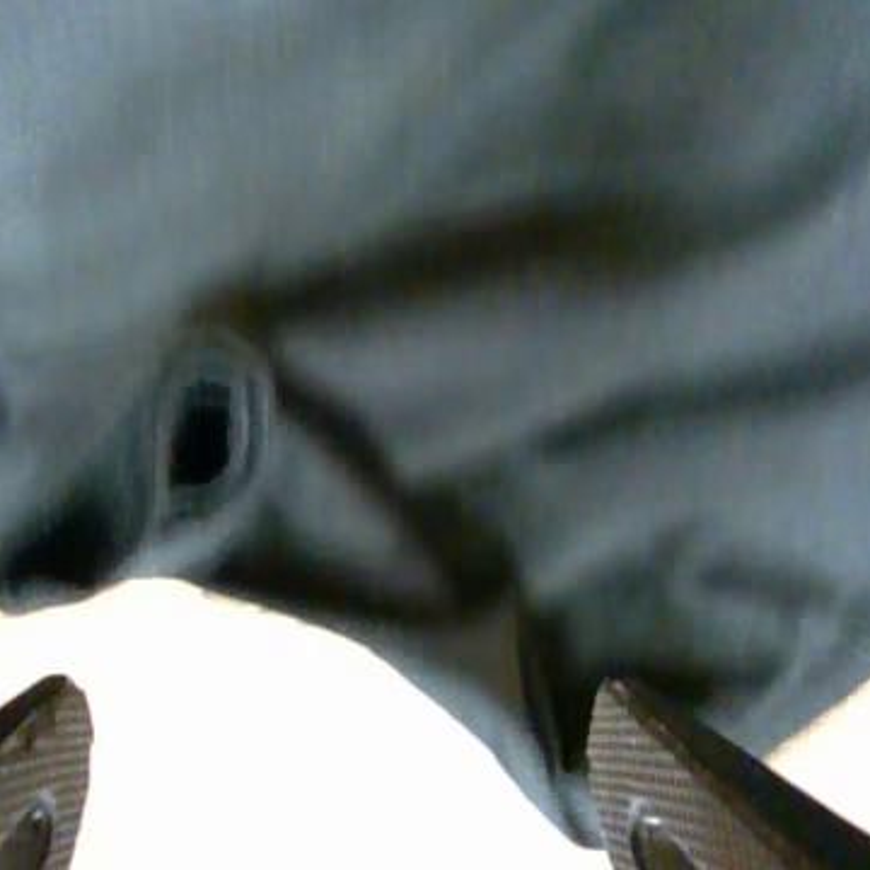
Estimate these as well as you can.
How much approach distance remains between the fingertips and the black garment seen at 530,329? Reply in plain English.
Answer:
Moving straight along its axis, the tool tip reaches the level of the black garment seen at 530,329 after 0.076m.
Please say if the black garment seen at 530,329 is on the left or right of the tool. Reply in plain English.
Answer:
With the gripper as reference, the black garment seen at 530,329 sits to the right.
